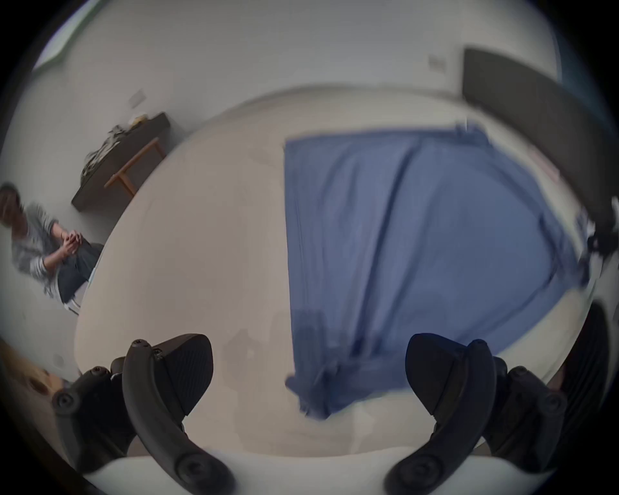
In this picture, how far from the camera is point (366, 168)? Estimated at 0.293 meters.
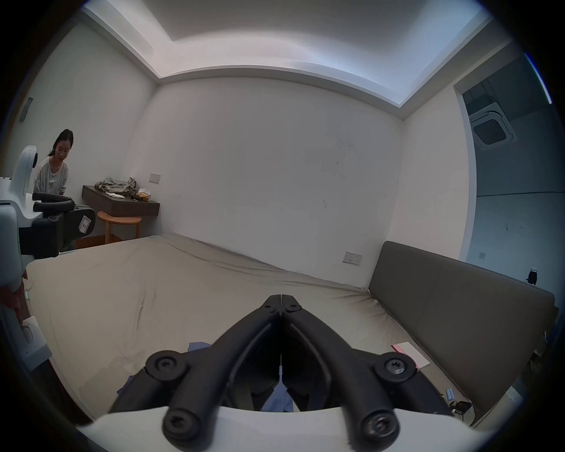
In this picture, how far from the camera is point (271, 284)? Estimated at 1.068 meters.
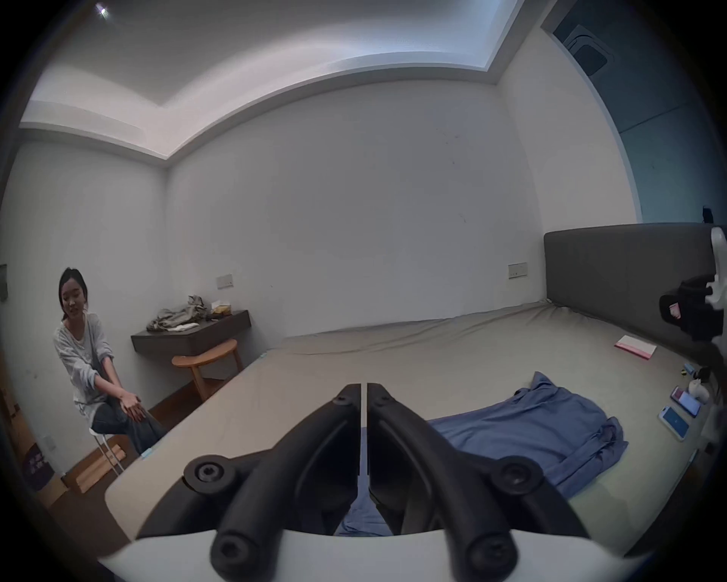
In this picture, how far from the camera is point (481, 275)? Estimated at 1.310 meters.
